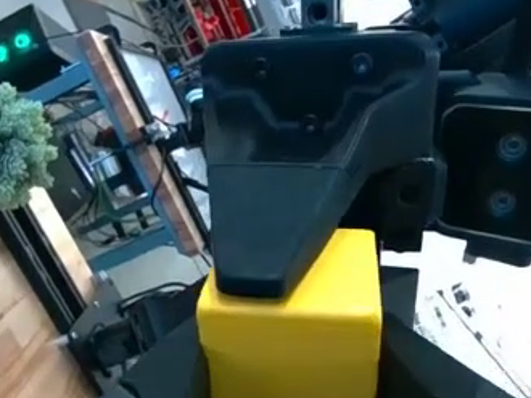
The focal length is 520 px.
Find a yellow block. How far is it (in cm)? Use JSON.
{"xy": [292, 345], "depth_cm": 8.7}
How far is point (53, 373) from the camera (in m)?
0.670
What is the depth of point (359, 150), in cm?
11.8
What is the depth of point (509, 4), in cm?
18.9
